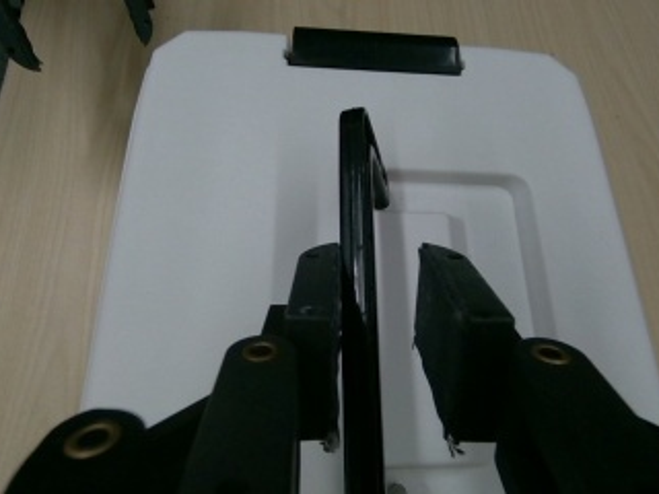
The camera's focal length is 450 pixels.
The physical width of the black latch at 373,50 comes out to 16 millimetres.
Measured along its longest side, the black latch at 373,50 is about 70 millimetres.
